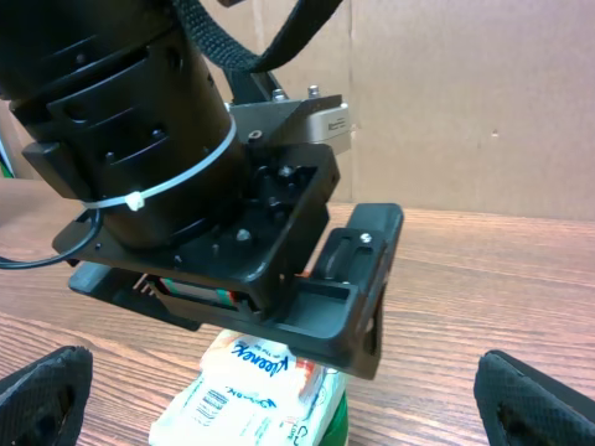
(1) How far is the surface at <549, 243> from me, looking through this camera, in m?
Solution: 0.499
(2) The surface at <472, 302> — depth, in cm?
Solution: 40.6
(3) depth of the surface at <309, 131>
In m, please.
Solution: 0.179
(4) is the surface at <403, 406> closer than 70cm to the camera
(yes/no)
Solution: Yes.
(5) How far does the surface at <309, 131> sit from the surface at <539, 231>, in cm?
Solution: 47.0
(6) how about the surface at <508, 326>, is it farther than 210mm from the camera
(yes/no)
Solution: Yes.
